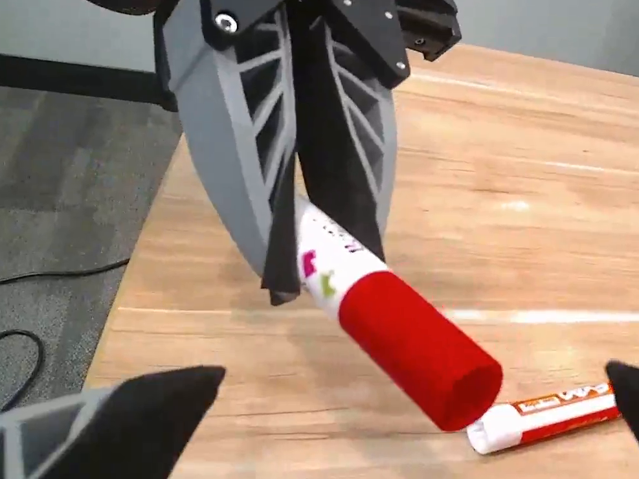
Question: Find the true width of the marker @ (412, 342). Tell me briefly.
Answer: Close to 1.6cm.

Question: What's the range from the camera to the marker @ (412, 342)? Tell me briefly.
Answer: Approximately 12.0cm.

